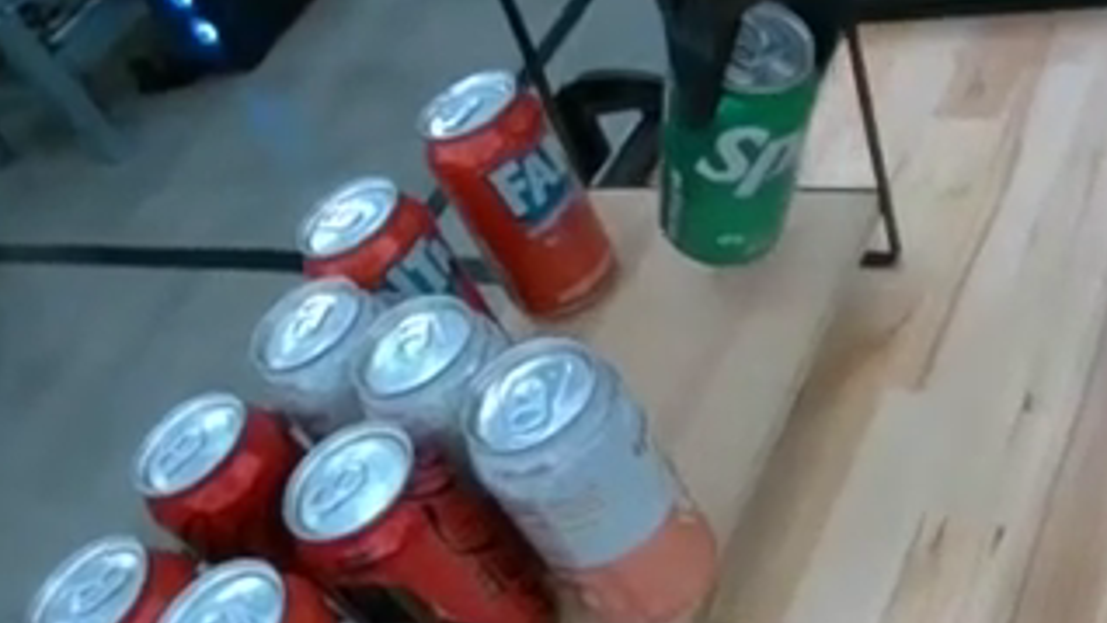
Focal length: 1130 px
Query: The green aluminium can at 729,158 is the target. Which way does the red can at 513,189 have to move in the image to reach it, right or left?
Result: right
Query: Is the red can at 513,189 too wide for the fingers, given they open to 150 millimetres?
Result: no
